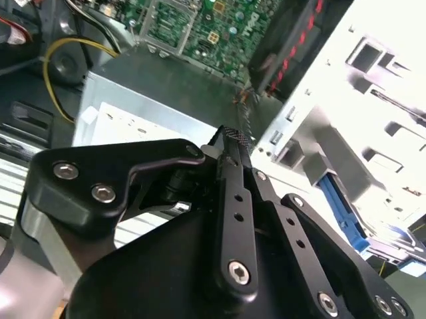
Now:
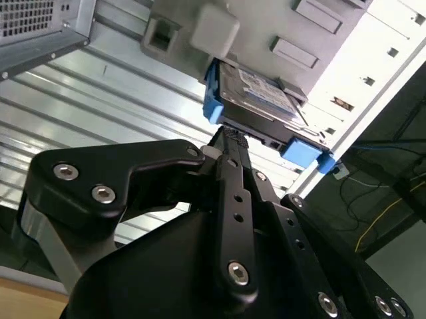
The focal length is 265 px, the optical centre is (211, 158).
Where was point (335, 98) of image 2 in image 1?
[407, 187]
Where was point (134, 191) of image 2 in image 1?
on the gripper
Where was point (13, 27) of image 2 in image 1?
hidden
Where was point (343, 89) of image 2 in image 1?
[416, 182]
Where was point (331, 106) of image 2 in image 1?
[404, 193]
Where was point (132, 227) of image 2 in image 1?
hidden
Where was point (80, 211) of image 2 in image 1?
on the gripper
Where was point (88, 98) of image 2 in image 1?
hidden
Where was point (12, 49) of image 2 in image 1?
hidden
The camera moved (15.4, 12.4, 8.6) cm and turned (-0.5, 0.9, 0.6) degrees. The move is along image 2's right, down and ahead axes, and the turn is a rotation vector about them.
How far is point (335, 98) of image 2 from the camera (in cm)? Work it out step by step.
Match in image 1: (407, 187)
Lens distortion: small
Corrected for the turn = (407, 187) rotated by (0.5, -0.9, -0.6) degrees = (401, 182)
Parallax in y = 182 - 98 = 84 px
Pixels from centre = 182 - 158 = 24 px
Depth = (focal length * move down - pixels from centre * move ahead) / parallax = (265 * 12.4 - 24 * 8.6) / 84 = (3286 - 206.4) / 84 = 3079.6 / 84 = 36.7 cm
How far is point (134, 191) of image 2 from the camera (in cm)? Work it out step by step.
Match in image 1: it moves with the camera, so can't triangulate
Depth by eye ≈ 9.3 cm
